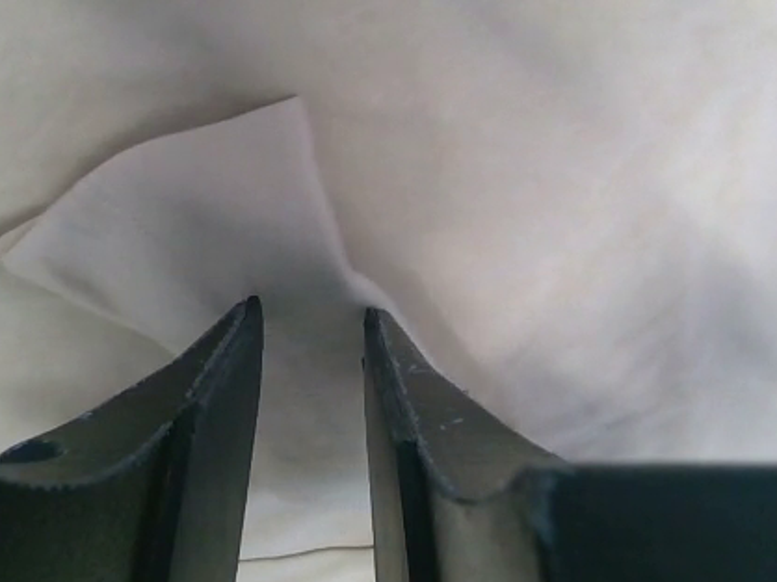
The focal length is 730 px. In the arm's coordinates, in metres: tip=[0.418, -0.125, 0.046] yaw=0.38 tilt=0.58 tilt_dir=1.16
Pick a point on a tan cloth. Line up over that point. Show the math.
Tan cloth: pixel (590, 36)
Where the gripper would land: (240, 223)
Offset right in the image ≈ 0.088 m
Offset up in the image ≈ 0.045 m
Image right, in the arm's axes = (cos(yaw), sin(yaw)) = (cos(0.38), sin(0.38)) = (0.929, 0.371)
Image up, in the arm's axes = (-sin(yaw), cos(yaw)) = (-0.371, 0.929)
Move = offset right · image right + offset up · image up = 0.088 · (0.929, 0.371) + 0.045 · (-0.371, 0.929) = (0.065, 0.074) m
Target = tip + move = (0.418, -0.125) + (0.065, 0.074) = (0.483, -0.051) m
Length of the move = √(0.065² + 0.074²) = 0.098 m
Lined up to begin with (within 0.02 m)? 0.098 ≥ 0.02, so no
